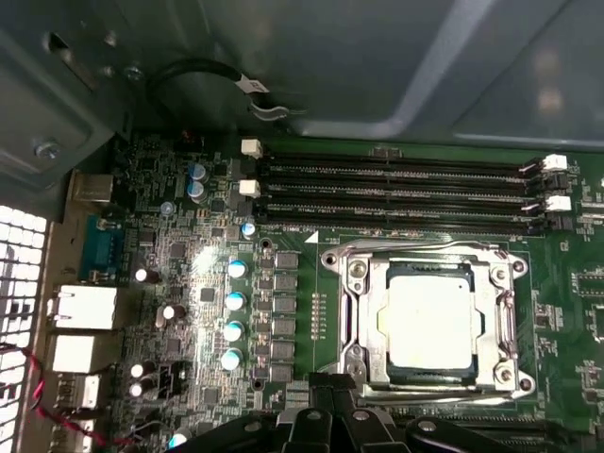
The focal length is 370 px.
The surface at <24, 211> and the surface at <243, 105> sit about 9.6 cm from each other.
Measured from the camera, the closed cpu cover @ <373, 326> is 17.2 cm away.
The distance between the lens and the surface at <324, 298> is 18.1 cm.
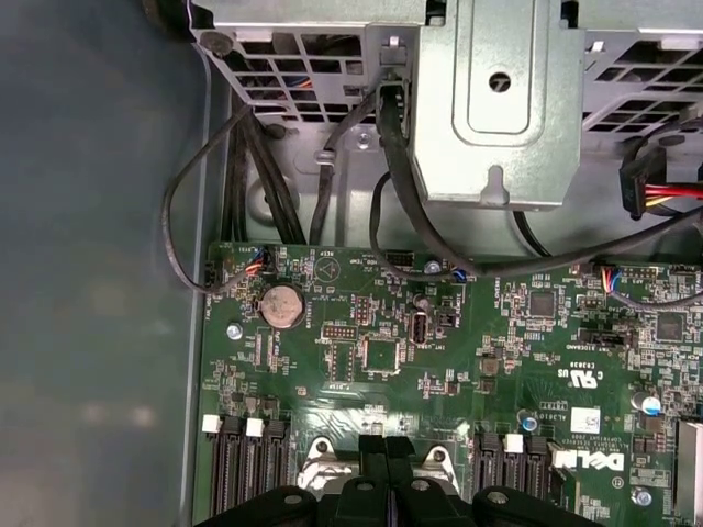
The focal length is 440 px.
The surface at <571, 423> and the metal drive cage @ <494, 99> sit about 15.5 cm from each other.
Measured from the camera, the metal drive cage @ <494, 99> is 12.6 cm away.
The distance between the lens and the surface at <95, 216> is 13.5 cm.
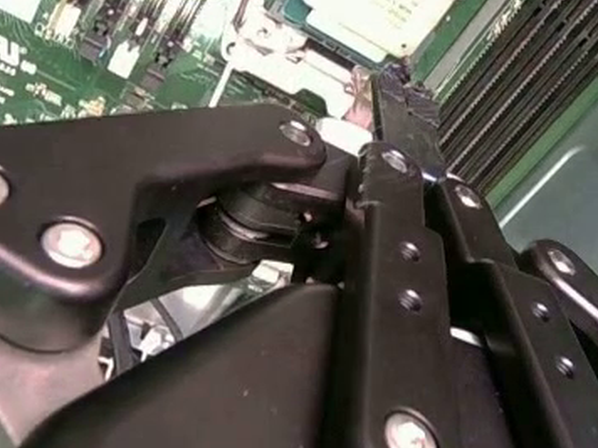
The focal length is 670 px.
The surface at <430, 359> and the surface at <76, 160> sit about 4.9 cm from each other.
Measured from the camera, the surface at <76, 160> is 8.3 cm away.
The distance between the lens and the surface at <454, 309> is 10.8 cm.
